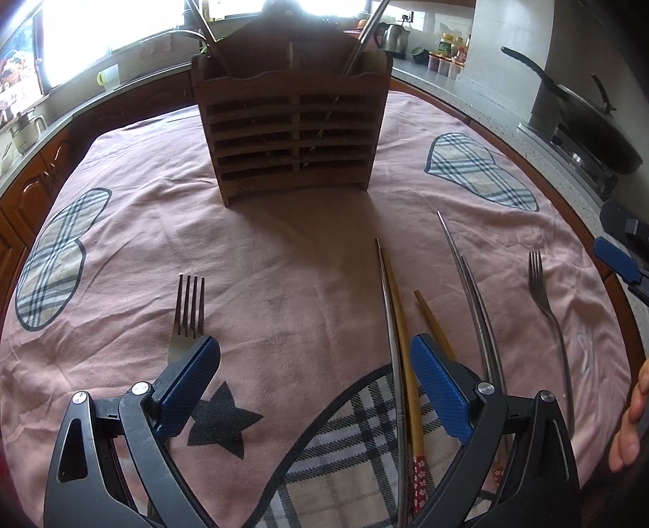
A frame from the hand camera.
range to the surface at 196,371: 8.7 cm
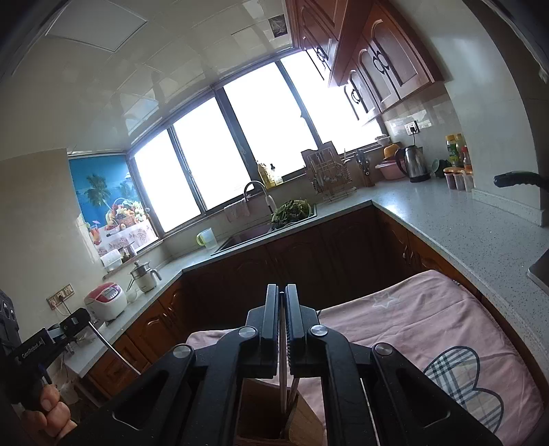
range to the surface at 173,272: 151.6 cm
